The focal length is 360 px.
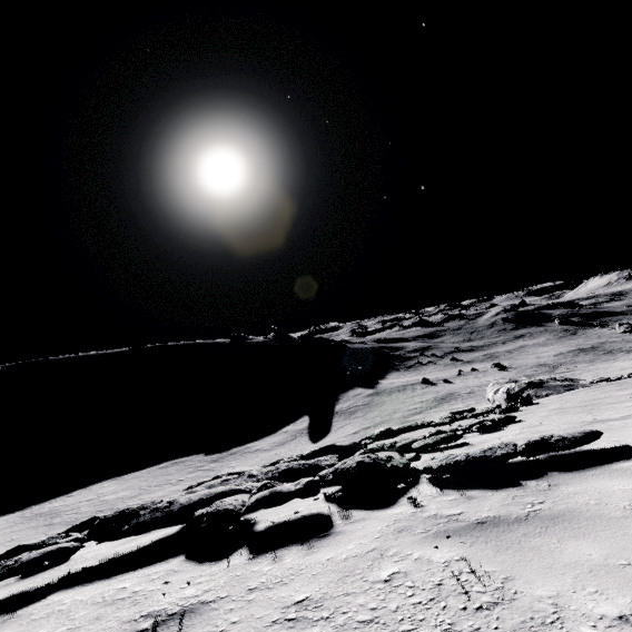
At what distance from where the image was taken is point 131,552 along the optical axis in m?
4.79

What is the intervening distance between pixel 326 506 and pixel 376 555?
2.07 metres

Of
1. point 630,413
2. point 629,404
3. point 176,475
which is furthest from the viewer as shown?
point 176,475

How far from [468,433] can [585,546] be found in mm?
7917

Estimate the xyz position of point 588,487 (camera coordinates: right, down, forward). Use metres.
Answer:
(2.43, 1.55, 3.07)

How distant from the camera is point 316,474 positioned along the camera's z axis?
23.0 feet

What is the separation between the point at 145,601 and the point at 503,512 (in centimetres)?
296

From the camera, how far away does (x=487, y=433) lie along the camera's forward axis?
27.0 ft

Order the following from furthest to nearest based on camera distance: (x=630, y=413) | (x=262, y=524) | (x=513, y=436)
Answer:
(x=630, y=413) > (x=513, y=436) > (x=262, y=524)

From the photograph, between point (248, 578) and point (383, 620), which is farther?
point (248, 578)

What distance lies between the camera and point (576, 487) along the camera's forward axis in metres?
3.12

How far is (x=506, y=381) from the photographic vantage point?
2996 centimetres

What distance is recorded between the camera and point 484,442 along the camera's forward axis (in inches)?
263

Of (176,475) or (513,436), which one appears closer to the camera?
(513,436)

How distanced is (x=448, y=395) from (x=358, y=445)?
45677 mm

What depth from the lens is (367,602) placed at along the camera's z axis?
197 centimetres

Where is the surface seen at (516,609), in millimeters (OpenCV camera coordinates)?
(973, 1426, 1666)

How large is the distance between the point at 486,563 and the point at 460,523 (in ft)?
2.38

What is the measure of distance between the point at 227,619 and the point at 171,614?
56cm

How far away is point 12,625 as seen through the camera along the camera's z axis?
306 cm

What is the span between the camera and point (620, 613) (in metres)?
1.51

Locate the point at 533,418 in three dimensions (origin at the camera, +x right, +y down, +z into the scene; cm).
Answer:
(577, 278, 916)

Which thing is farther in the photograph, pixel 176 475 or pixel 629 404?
pixel 176 475
